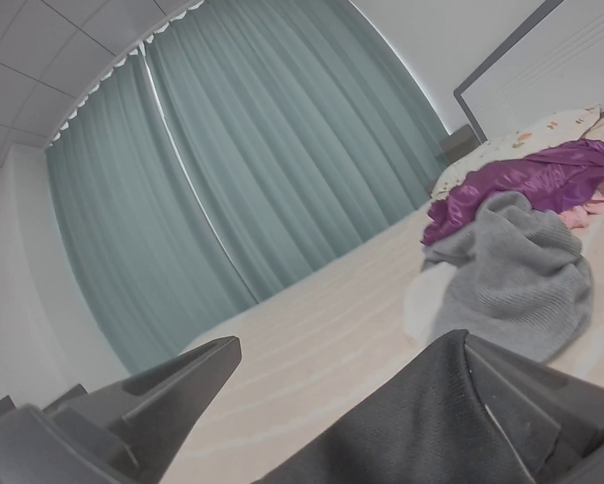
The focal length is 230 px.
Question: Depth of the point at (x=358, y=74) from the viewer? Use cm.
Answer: 130cm

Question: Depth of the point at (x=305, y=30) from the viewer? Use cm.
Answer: 129cm

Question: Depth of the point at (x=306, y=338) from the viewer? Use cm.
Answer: 45cm

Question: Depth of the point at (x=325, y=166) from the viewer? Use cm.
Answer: 138cm

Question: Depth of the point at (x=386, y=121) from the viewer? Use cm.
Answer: 133cm

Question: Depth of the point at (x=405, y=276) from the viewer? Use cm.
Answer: 43cm

